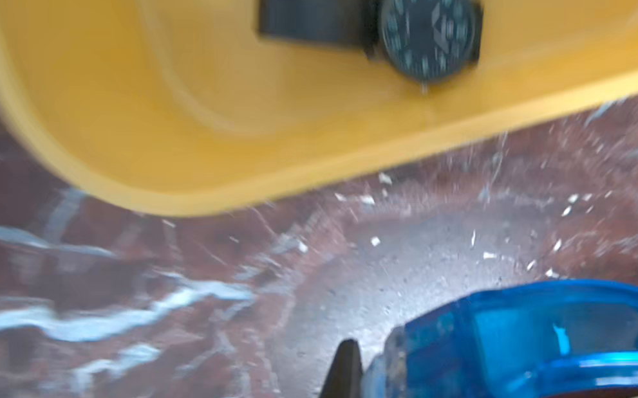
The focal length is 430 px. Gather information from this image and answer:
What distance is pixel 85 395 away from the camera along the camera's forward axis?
0.224m

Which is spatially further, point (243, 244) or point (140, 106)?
point (243, 244)

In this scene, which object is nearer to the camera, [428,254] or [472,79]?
[472,79]

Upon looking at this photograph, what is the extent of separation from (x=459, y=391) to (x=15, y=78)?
12.9cm

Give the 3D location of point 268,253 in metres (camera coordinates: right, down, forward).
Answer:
(-0.019, 0.020, 0.199)

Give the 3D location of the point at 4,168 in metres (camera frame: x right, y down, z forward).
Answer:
(-0.122, -0.015, 0.208)

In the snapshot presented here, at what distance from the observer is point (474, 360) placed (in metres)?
0.067

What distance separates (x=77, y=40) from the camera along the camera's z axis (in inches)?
5.93

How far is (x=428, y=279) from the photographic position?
19.1 centimetres

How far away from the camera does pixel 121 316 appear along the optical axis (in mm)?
214

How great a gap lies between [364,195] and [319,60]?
0.185ft

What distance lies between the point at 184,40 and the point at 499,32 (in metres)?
0.127

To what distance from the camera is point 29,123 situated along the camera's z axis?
0.130m

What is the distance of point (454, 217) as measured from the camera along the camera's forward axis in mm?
183

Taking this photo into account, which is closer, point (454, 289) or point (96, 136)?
point (96, 136)

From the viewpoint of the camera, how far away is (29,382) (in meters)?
0.226

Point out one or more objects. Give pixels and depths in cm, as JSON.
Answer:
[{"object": "round-dial watch", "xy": [431, 23], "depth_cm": 15.3}]
